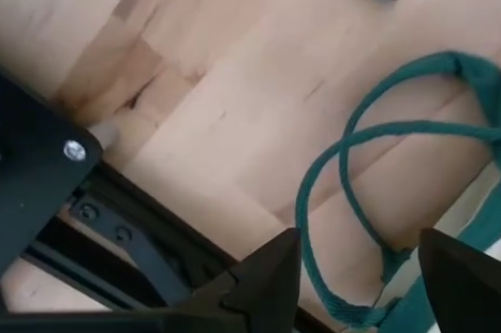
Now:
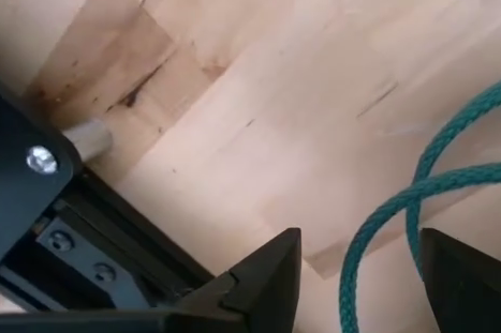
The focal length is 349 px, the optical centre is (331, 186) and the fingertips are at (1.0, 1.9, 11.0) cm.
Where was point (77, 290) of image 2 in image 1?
[103, 249]
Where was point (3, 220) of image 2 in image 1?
[42, 200]
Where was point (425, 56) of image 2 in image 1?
[340, 60]
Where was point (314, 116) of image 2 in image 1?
[269, 106]
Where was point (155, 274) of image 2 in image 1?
[160, 233]
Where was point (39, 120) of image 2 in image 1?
[68, 120]
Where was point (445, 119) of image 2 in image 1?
[359, 101]
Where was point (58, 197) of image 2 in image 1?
[85, 179]
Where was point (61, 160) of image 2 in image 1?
[89, 149]
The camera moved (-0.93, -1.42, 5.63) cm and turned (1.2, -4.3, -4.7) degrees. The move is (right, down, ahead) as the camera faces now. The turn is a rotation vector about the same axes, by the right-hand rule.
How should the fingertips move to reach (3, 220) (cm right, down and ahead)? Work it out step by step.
Match in image 1: (42, 200)
Lens distortion: small
Without the rotation = (42, 200) rotated by (-1.2, 4.3, 4.7) degrees = (83, 185)
Parallax in x = 83 - 3 = 80 px
Pixels from centre = 83 - 331 = -248 px
Depth = (focal length * move right - pixels from centre * move ahead) / parallax = (349 * (-0.93) - (-248) * 5.63) / 80 = (-324.57 - (-1396.24)) / 80 = 1071.67 / 80 = 13.4 cm
Right of the camera ~ -12.8 cm
Down from the camera ~ 1.3 cm
Offset = (right, down, depth) - fingertips = (-12.8, 1.3, 13.4) - (1.0, 1.9, 11.0) = (-13.8, -0.6, 2.4) cm
Between the fingers? no
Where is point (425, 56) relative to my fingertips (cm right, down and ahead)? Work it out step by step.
Match in image 1: (340, 60)
Lens distortion: small
Without the rotation = (340, 60) rotated by (-1.2, 4.3, 4.7) degrees = (376, 70)
Parallax in x = 376 - 425 = -49 px
Pixels from centre = 376 - 331 = 45 px
Depth = (focal length * move right - pixels from centre * move ahead) / parallax = (349 * (-0.93) - 45 * 5.63) / (-49) = (-324.57 - 253.35) / (-49) = -577.92 / (-49) = 11.8 cm
Right of the camera = (x - centre x) * depth / focal length = (425 - 331) * 11.8 / 349 = 3.2 cm
Down from the camera = (y - centre y) * depth / focal length = (56 - 186) * 11.8 / 349 = -4.4 cm
Offset = (right, down, depth) - fingertips = (3.2, -4.4, 11.8) - (1.0, 1.9, 11.0) = (2.2, -6.3, 0.8) cm
Between the fingers? no
